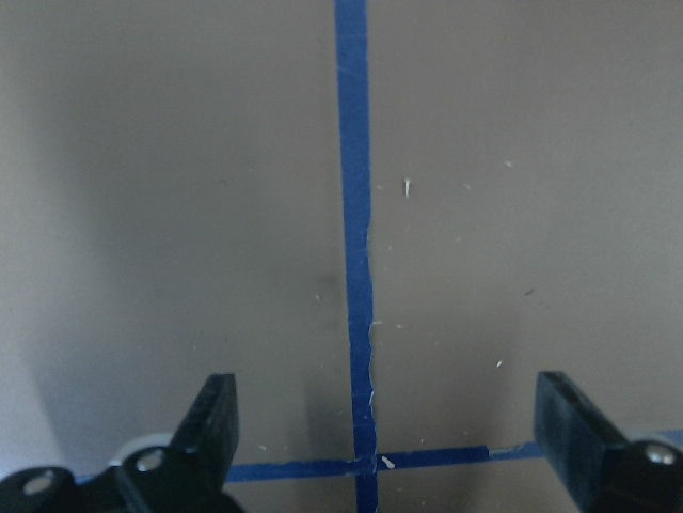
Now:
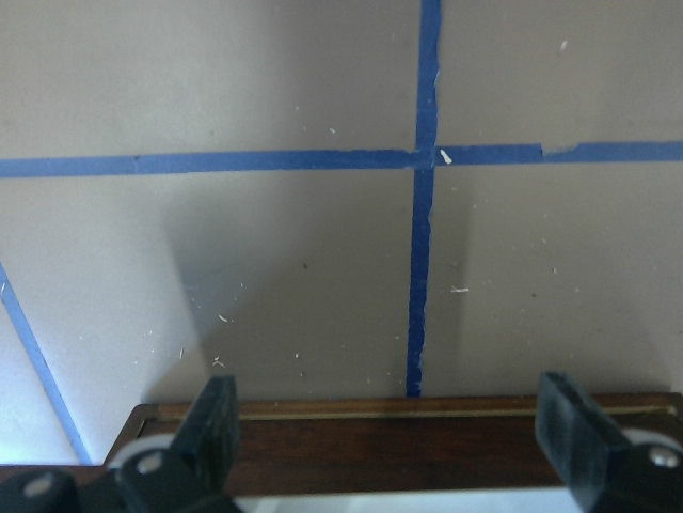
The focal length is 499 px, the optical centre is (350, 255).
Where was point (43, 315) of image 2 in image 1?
out of view
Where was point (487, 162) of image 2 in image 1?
[431, 463]
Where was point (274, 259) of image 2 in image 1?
out of view
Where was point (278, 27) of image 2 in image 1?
[197, 360]
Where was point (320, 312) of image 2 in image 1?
out of view
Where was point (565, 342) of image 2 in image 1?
out of view
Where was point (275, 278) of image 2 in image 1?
out of view
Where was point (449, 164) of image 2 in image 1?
[392, 466]
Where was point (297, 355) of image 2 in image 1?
out of view
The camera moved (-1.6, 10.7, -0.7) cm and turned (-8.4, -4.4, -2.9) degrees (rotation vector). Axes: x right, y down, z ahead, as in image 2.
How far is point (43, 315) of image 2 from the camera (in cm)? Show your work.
Same point in image 1: out of view, so can't triangulate
Depth by eye ≈ 30.0 cm
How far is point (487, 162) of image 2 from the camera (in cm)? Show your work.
Same point in image 1: (431, 463)
Lens distortion: small
Without the rotation = (431, 463) rotated by (8.4, 4.4, 2.9) degrees = (457, 388)
Shift in y = 388 - 162 = 226 px
Pixels from centre = 388 - 255 = 133 px
Depth = (focal length * move down - pixels from centre * move ahead) / shift = (499 * 10.7 - 133 * (-0.7)) / 226 = (5339.3 - (-93.1)) / 226 = 5432.4 / 226 = 24.0 cm
